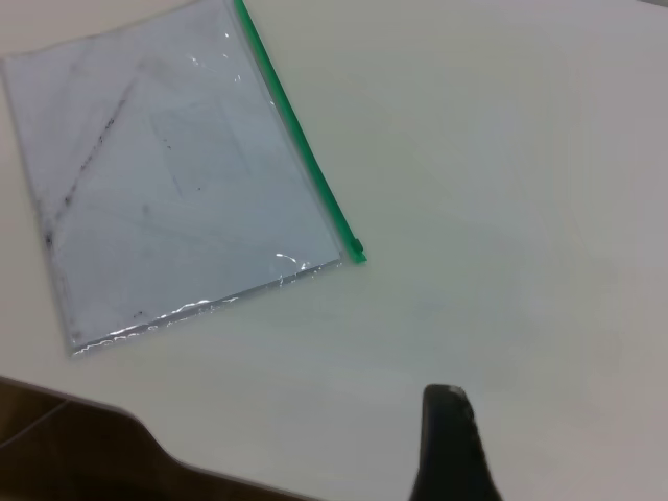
> Work out how far point (630, 47) is from the camera's viewpoint. Report lengths in meters. Tell me briefly.
The estimated depth of point (630, 47) from the camera is 0.668 meters.
> I'd like the distance from the camera to point (457, 109). Report lengths in meters. Tell me briefly.
Measured from the camera, point (457, 109) is 0.610 meters away.
> What's the depth to point (365, 95) (meters)? Tell me briefly.
Point (365, 95) has a depth from the camera of 0.609 meters.
> Say the depth of point (586, 275). Report lengths in meters. Tell me briefly.
The camera is separated from point (586, 275) by 0.533 meters.
